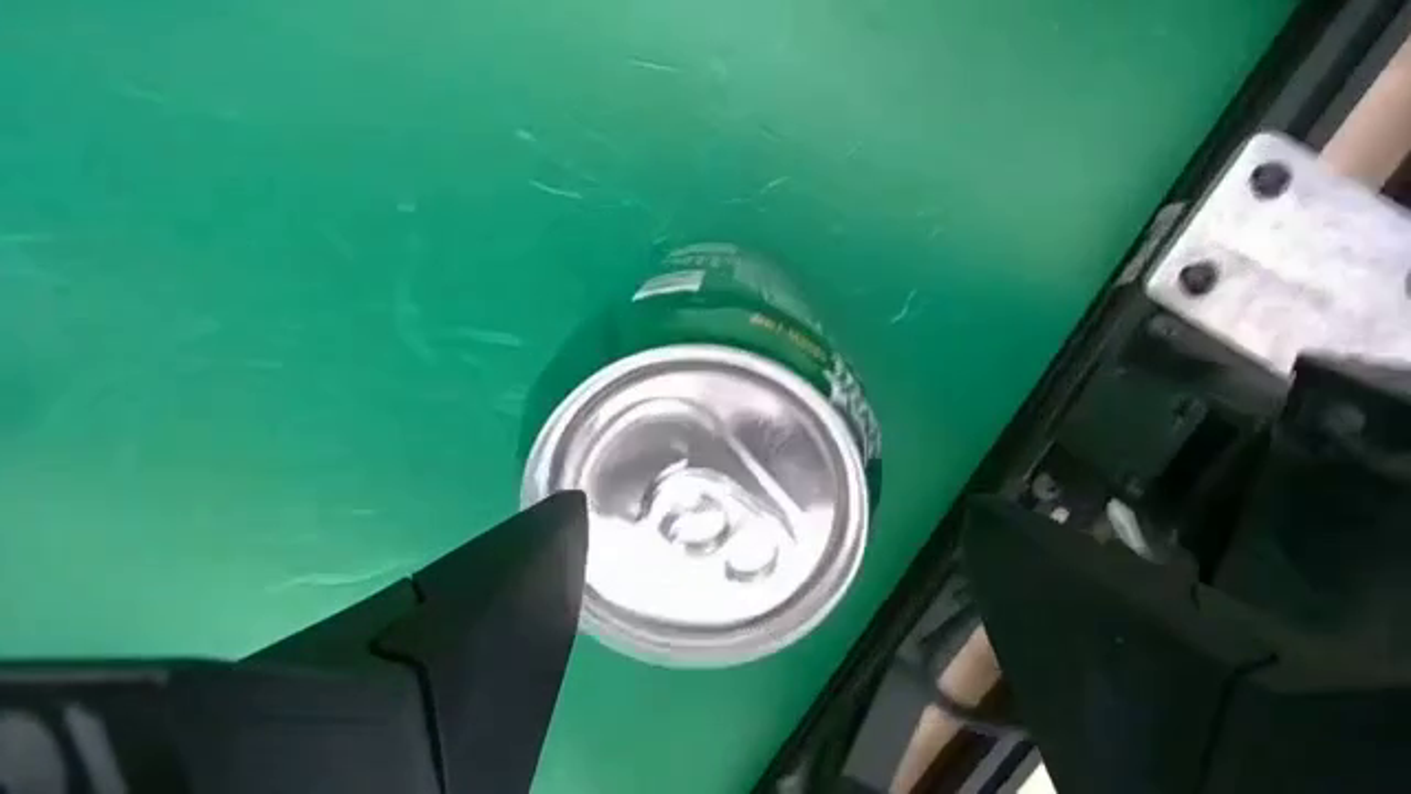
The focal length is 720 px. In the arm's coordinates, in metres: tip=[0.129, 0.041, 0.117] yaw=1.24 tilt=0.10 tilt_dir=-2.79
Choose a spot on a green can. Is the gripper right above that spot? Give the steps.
Green can: at (704, 512)
Spot straight below the gripper: (782, 500)
Error right in the image ≈ -0.012 m
Error up in the image ≈ -0.002 m
Image right, in the arm's axes = (cos(yaw), sin(yaw)) = (cos(1.24), sin(1.24)) = (0.325, 0.946)
Image up, in the arm's axes = (-sin(yaw), cos(yaw)) = (-0.946, 0.325)
Move = error right × image right + error up × image up = -0.012 × (0.325, 0.946) + (-0.002) × (-0.946, 0.325) = (-0.002, -0.012) m
New position = tip + move = (0.129, 0.041) + (-0.002, -0.012) = (0.127, 0.029) m
Length of the move = √((-0.002)² + (-0.012)²) = 0.012 m
Lined up (within 0.02 m)? 0.012 < 0.02, so yes
